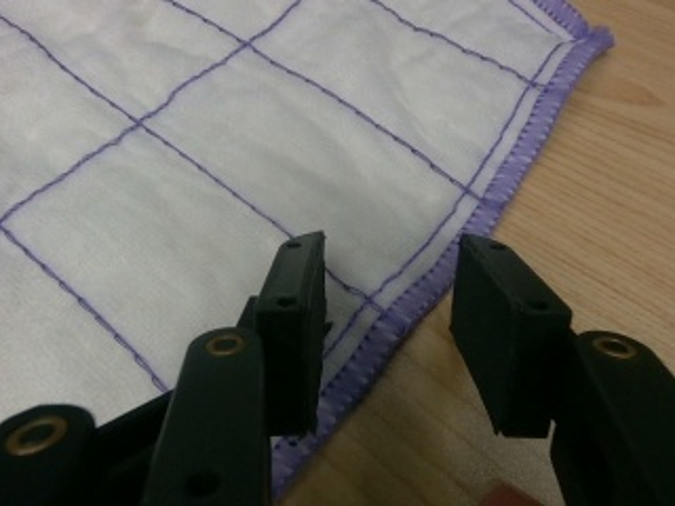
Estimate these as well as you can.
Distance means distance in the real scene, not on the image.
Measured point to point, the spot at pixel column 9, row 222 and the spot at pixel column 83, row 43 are 6.9 centimetres apart.
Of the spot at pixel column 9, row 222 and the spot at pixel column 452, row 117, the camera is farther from the spot at pixel column 452, row 117.
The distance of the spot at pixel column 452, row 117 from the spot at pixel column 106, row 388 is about 12.0 centimetres.
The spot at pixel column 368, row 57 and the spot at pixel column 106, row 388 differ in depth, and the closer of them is the spot at pixel column 106, row 388.
